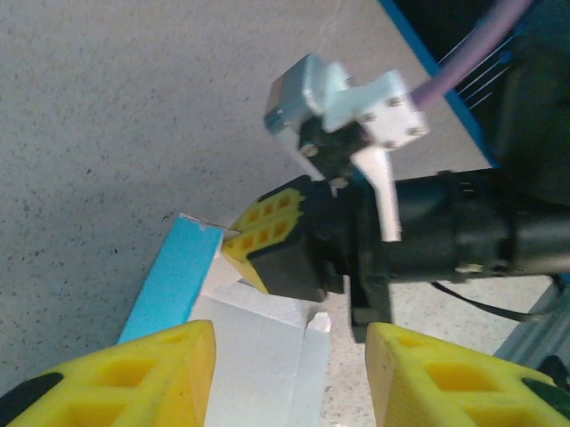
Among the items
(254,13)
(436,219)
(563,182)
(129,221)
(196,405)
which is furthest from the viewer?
(254,13)

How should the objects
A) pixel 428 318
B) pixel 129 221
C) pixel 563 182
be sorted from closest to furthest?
1. pixel 563 182
2. pixel 129 221
3. pixel 428 318

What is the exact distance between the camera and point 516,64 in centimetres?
11.8

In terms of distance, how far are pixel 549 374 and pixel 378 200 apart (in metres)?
0.48

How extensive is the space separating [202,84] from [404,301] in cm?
34.5

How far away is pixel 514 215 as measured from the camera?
0.15m

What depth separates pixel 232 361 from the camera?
0.30m

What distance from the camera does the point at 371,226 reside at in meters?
0.16

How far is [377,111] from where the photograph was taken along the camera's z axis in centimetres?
11.2

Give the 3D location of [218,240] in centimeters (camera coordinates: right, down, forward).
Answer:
(-3.6, 1.5, 18.6)

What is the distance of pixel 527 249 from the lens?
15.5 centimetres

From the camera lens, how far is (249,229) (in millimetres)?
203

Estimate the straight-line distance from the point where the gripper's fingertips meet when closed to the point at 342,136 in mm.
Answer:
72

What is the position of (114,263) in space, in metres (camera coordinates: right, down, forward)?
(-0.142, 0.042, 0.288)

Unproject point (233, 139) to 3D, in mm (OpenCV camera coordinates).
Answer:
(-58, -83, 390)

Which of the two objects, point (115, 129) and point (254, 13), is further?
point (254, 13)

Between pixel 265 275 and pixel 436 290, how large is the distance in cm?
31.8

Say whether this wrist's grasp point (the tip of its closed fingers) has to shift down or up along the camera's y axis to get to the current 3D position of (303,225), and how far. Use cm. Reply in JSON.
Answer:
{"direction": "up", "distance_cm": 2.8}

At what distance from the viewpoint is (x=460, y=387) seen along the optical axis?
2.77 inches

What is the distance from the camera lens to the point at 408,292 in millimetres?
411

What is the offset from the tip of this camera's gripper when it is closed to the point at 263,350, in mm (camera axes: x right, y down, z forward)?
(-21, 89, 219)

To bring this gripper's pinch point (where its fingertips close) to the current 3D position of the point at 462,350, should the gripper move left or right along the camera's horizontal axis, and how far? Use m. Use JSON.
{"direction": "right", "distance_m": 0.036}

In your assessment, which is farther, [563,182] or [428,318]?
[428,318]

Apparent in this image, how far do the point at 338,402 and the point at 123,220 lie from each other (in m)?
0.26

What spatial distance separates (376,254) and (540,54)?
90 millimetres

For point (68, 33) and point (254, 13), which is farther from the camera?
point (254, 13)

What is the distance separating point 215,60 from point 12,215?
0.28 metres
